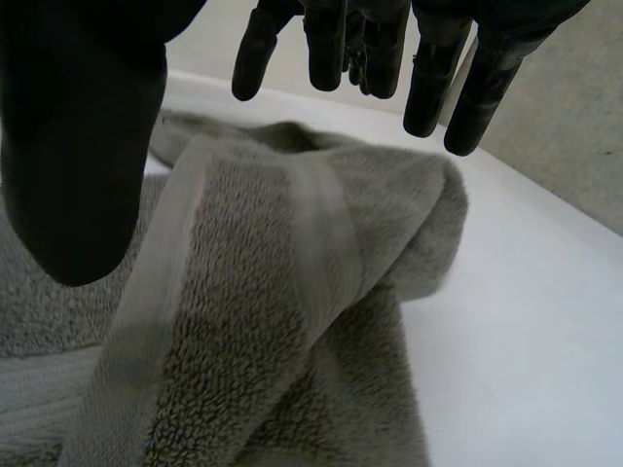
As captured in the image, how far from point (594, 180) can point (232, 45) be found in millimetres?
653

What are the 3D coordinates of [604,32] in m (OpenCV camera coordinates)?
(0.491, -0.327, 0.629)

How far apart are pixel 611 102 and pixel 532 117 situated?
0.126m

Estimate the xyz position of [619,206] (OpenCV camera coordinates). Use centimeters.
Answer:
(50.5, -3.8, 61.5)

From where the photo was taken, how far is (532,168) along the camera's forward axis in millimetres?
729

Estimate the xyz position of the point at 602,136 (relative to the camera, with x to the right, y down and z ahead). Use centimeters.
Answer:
(49.1, -15.7, 63.4)

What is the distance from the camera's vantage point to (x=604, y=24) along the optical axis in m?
0.629

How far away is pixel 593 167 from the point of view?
2.114 ft

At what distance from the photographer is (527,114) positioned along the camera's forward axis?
73.7 cm

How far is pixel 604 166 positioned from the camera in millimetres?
631

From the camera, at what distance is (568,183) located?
2.225 ft

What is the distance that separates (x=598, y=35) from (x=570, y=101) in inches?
4.21

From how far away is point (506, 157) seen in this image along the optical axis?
2.529ft

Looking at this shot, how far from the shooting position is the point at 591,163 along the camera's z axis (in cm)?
64.7

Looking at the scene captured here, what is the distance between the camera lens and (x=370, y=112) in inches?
30.50

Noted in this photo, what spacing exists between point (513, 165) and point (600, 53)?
0.728 ft
